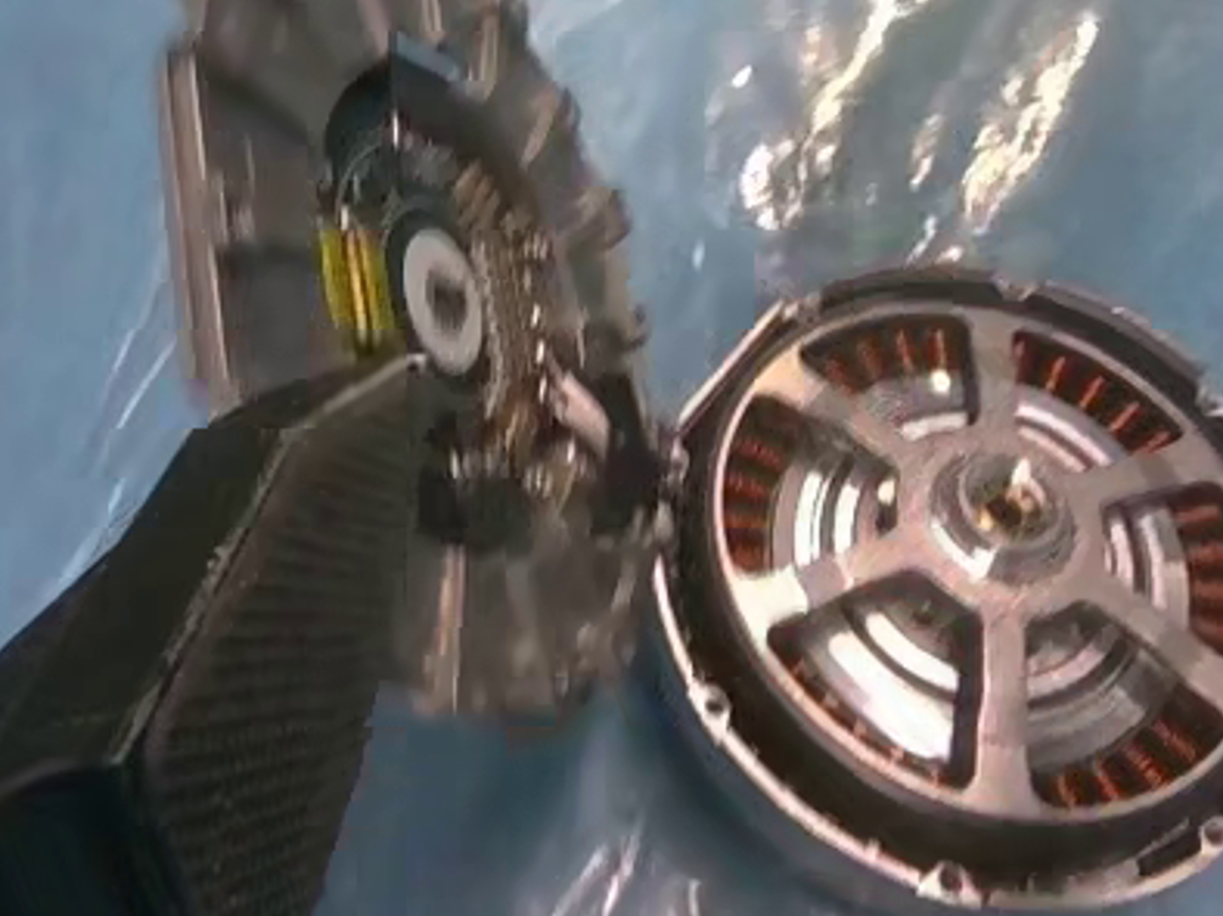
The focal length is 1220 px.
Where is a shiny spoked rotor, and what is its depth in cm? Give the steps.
Position in the image: (991, 622)
Endpoints: (944, 908), (1043, 289)
Size in the image = sqrt((1043 - 944)^2 + (908 - 289)^2) = 627 px
Actual size: about 9.1 cm
Distance = focal length * actual size / size in the image = 1220 * 9.1 / 627 = 17.7 cm
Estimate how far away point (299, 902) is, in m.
0.075
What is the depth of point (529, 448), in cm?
14.5
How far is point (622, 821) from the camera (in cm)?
17.3
